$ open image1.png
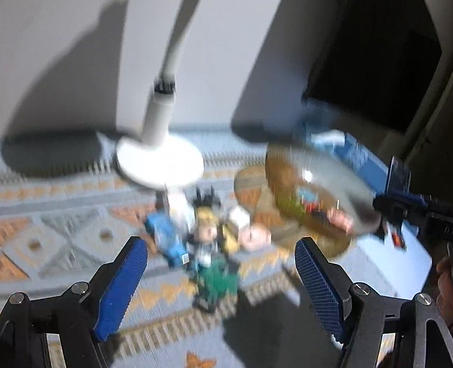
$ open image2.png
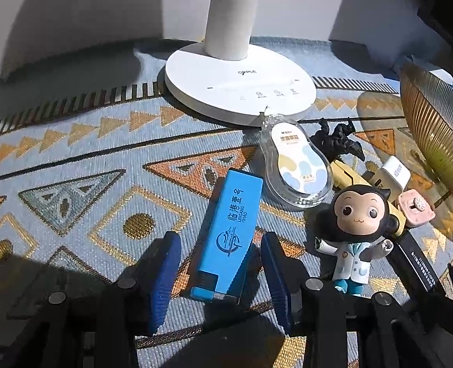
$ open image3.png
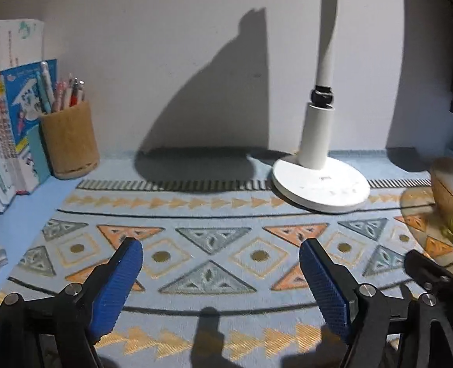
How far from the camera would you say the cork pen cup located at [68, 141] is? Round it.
13 inches
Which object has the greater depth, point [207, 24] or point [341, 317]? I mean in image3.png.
point [207, 24]
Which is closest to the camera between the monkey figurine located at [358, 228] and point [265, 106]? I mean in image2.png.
the monkey figurine located at [358, 228]
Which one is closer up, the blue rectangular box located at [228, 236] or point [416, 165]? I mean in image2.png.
the blue rectangular box located at [228, 236]
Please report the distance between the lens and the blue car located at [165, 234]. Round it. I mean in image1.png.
12 inches
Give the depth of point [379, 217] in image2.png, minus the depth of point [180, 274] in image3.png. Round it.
-4 inches
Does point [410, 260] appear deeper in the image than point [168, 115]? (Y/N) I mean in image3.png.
N
